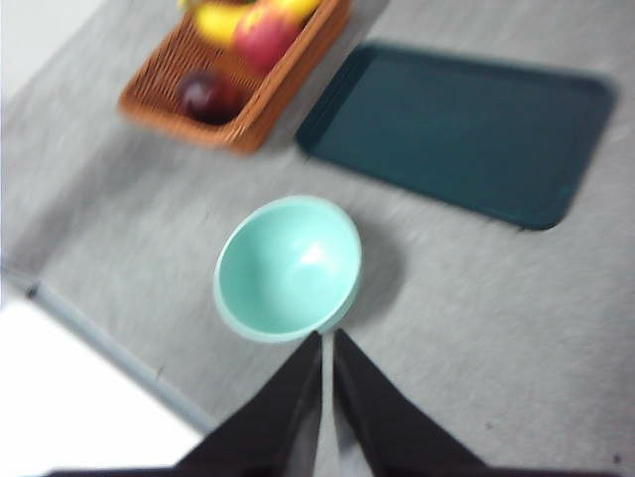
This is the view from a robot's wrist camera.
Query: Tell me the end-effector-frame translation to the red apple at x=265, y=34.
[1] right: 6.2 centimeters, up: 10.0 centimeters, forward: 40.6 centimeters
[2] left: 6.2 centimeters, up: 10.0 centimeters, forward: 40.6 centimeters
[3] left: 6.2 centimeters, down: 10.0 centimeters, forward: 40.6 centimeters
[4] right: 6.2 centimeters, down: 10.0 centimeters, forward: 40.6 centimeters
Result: 2
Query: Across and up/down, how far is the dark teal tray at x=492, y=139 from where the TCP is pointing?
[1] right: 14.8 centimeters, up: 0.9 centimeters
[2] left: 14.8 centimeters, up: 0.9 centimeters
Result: 1
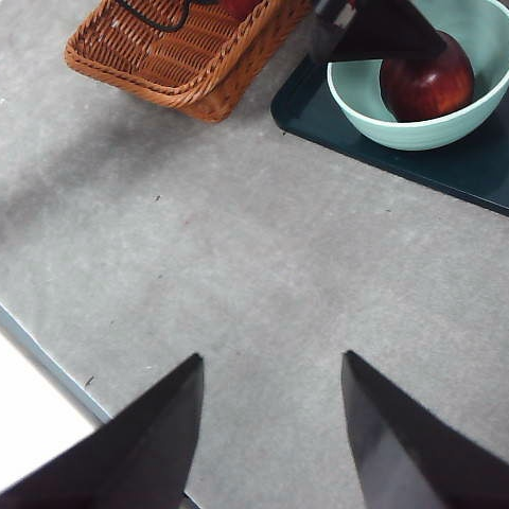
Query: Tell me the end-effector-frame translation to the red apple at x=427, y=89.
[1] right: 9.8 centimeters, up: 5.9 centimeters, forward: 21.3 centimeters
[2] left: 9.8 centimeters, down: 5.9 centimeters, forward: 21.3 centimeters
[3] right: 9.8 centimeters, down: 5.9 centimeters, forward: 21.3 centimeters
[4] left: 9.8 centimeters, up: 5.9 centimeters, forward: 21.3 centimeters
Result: 1
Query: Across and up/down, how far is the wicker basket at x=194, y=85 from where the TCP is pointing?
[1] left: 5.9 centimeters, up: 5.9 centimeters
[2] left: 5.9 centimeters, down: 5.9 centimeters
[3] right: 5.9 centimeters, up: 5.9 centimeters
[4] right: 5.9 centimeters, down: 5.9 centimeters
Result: 1
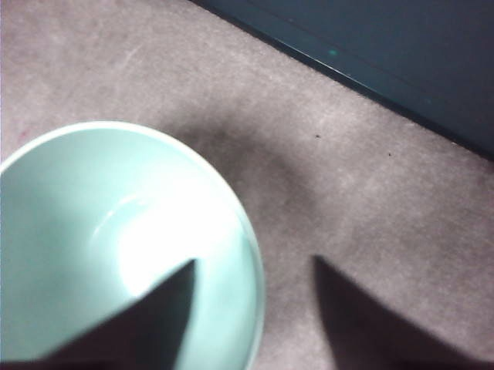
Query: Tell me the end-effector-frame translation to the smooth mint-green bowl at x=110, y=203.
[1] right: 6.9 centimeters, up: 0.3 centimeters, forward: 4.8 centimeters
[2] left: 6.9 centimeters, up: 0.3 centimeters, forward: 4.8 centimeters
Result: 2
